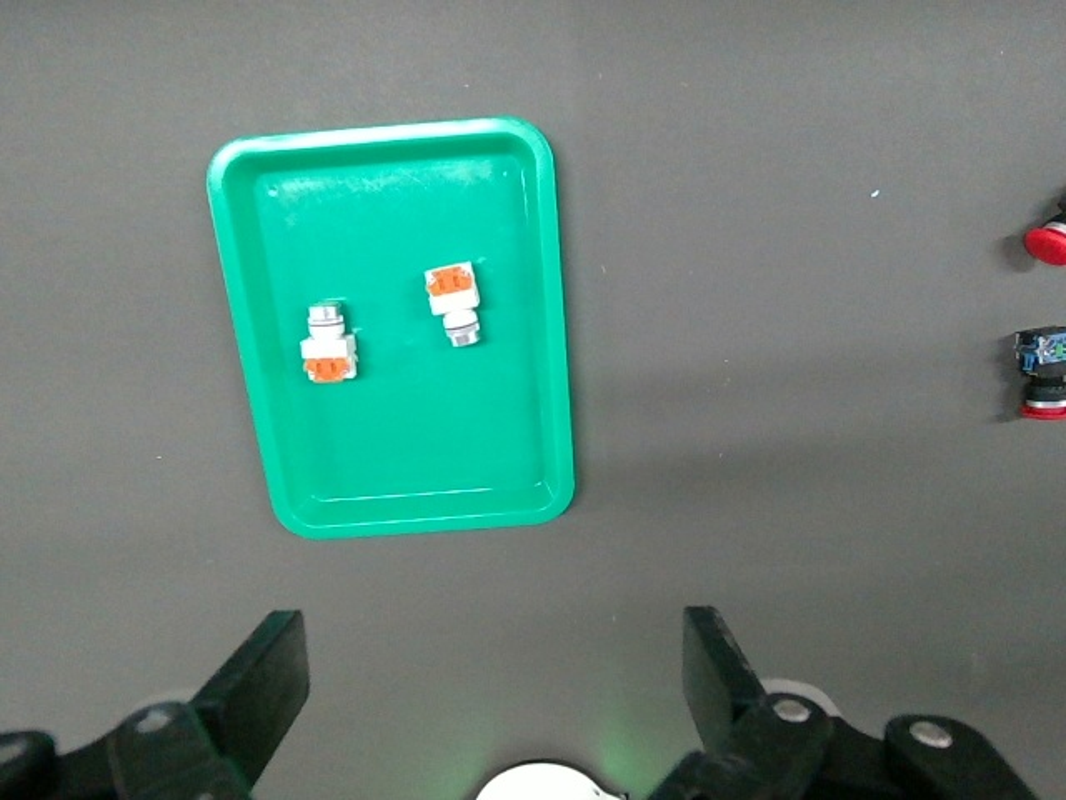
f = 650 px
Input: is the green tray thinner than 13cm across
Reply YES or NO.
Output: NO
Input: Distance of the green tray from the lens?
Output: Somewhere near 57.1cm.
